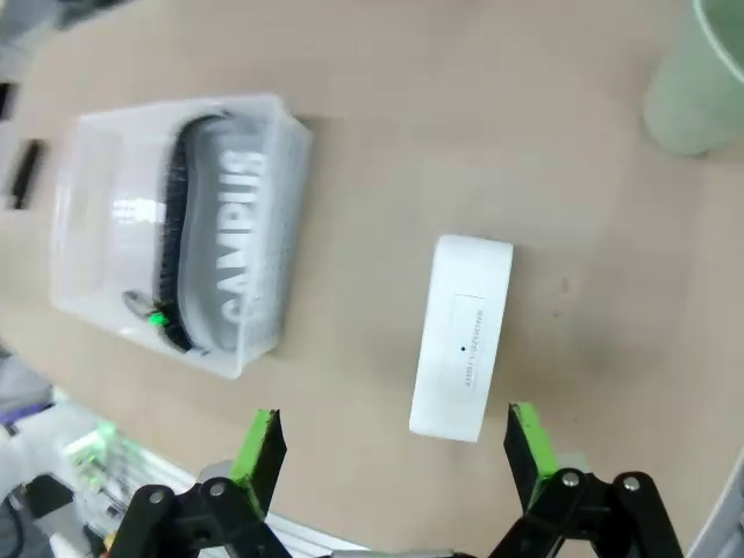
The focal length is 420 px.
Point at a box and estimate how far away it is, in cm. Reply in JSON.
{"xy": [466, 336], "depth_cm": 24.9}
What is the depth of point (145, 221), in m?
0.42
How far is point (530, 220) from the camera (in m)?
0.30
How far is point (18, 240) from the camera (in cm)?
54.1
